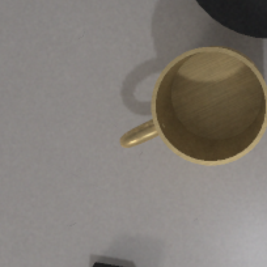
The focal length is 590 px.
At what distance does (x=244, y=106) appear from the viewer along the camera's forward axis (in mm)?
469

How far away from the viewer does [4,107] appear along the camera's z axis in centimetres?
51.1

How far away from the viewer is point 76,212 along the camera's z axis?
0.514m

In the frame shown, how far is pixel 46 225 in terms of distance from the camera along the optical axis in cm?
52.1

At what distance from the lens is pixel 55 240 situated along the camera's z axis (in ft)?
1.711

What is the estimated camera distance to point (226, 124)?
1.554 ft

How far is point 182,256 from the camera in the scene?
0.502m

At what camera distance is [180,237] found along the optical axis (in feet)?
1.641
